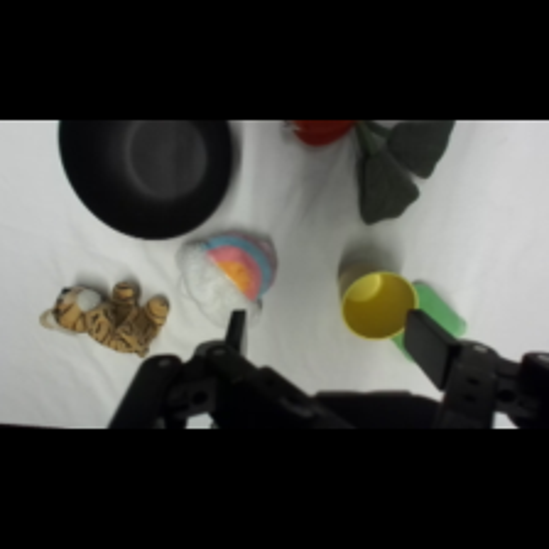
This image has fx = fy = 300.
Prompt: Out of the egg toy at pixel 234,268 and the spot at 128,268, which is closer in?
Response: egg toy at pixel 234,268

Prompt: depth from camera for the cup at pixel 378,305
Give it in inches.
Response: 14.6

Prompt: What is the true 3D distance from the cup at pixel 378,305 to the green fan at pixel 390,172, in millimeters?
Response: 156

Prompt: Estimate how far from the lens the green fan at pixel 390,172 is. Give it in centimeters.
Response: 31.4

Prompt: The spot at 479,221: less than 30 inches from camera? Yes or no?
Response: Yes

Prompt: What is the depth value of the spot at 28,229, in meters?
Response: 0.388

